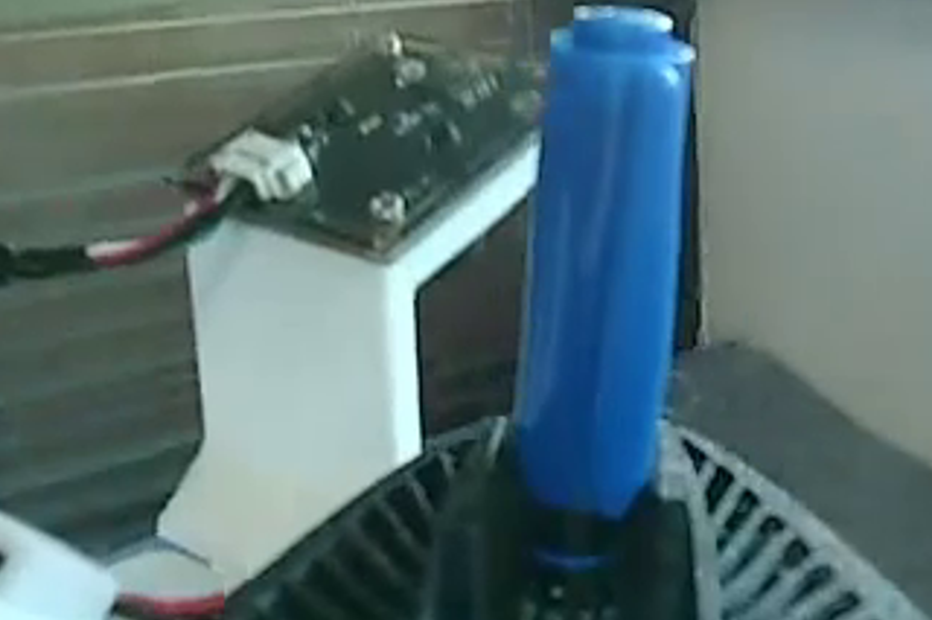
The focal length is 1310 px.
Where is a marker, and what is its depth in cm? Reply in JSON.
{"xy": [615, 97], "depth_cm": 10.2}
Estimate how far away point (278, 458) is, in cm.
15.3
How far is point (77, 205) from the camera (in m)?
0.595
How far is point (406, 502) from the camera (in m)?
0.114
